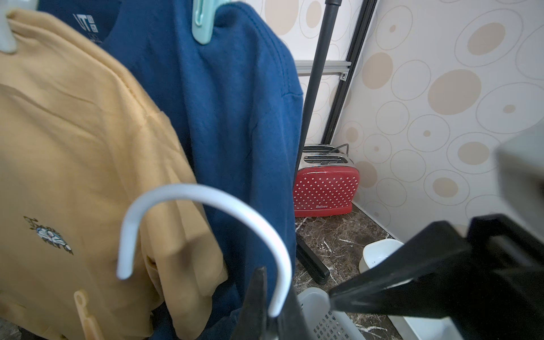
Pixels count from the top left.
[request] Hey, which is nearer the camera, the spot at 68,62 or the spot at 138,18? Answer in a sentence.
[reply] Pretty sure it's the spot at 68,62.
[request] how far away is the spot at 170,276 from the camera in this shot
Tell me briefly.
[reply] 0.15 m or so.
[request] Which one is more in the foreground, the spot at 490,164 or the spot at 207,129? Answer in a sentence.
[reply] The closer one is the spot at 207,129.
